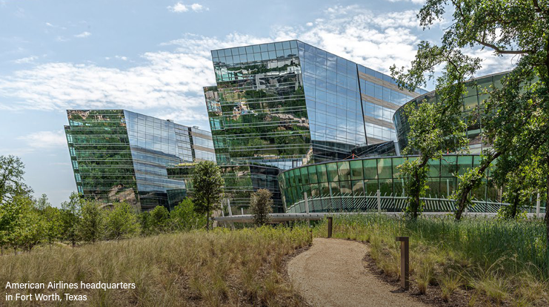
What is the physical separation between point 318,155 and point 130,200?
41.1 metres

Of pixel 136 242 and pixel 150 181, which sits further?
pixel 150 181

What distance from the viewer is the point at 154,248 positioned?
8789mm

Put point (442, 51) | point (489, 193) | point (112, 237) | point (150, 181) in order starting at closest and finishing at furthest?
point (442, 51), point (489, 193), point (112, 237), point (150, 181)

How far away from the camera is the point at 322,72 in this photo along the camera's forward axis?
4656 cm

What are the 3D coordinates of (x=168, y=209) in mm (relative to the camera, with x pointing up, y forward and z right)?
(-11996, 68875, -22721)

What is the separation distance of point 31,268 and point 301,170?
2677cm

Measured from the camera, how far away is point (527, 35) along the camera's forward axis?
10.0 meters

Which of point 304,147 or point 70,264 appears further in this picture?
point 304,147

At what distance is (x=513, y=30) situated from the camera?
982 cm

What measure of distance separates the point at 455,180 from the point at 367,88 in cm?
2854

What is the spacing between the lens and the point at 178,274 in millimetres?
7070

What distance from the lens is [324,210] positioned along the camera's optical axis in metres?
30.6

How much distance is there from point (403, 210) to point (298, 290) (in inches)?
421

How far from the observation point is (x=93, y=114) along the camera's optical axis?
65812mm

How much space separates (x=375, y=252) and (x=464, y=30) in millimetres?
7512

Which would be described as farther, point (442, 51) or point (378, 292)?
point (442, 51)

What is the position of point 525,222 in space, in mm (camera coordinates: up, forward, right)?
(-2856, 13383, 10466)

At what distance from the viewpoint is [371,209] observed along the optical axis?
25719 mm

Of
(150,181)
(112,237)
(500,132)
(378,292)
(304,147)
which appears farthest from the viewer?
(150,181)

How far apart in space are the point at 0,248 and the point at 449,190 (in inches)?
1520

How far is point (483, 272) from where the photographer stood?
648 centimetres

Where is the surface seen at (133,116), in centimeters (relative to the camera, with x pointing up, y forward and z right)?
(761, 6531, -2863)
